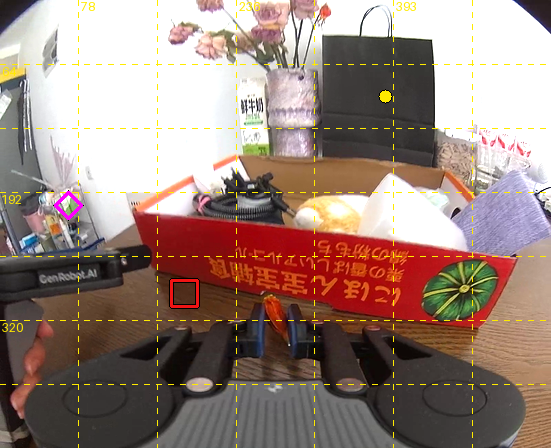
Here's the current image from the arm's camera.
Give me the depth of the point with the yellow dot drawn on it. The depth is 44.1 centimetres.
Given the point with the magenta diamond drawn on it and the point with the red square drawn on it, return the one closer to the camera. The point with the red square drawn on it is nearer.
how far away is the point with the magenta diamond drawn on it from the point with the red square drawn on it 150.5 centimetres or so.
